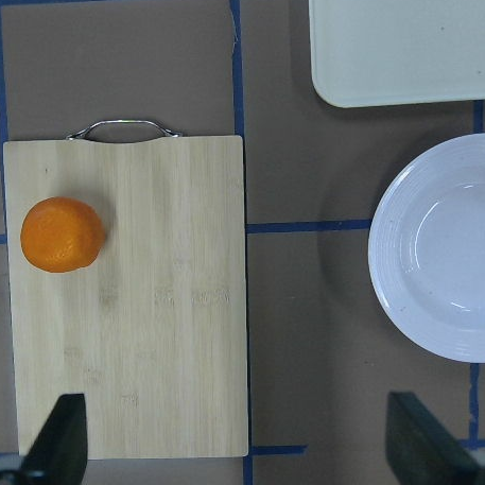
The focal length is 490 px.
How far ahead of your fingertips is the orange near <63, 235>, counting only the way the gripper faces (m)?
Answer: 0.285 metres
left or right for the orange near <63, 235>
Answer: Left
